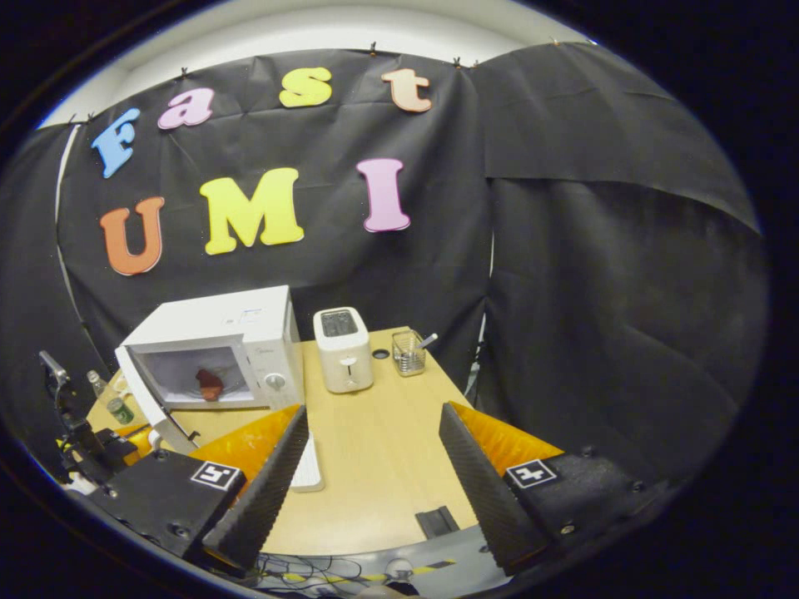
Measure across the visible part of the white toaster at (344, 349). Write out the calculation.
Real size ≈ 12.3 cm
Endpoints: (318, 354), (369, 345)
Size in the image = √((369 − 318)² + (354 − 345)²) = 52 px
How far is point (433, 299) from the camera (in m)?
1.07
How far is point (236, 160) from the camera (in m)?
0.74
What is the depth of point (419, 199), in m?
0.91
